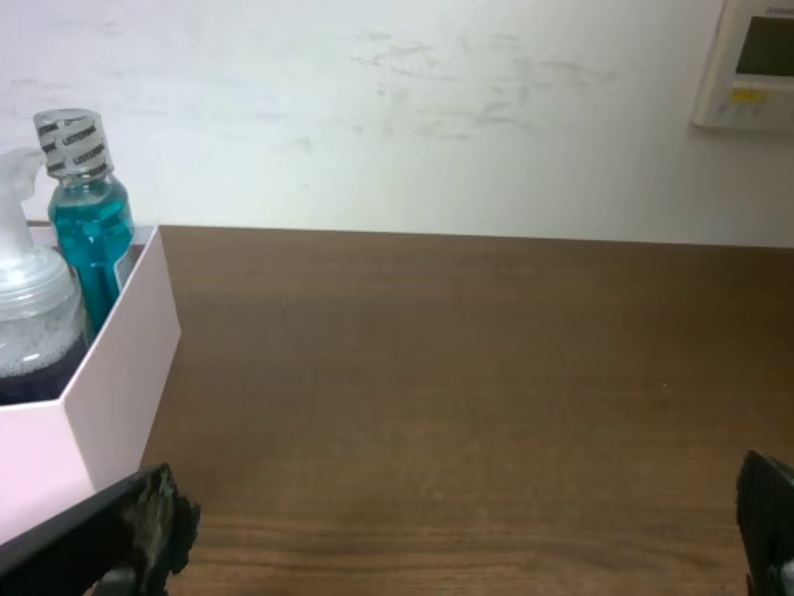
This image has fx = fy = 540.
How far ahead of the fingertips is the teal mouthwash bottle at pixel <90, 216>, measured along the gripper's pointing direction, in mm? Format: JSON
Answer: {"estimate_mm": 212}
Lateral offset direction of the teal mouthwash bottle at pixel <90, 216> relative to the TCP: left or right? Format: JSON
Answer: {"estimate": "left"}
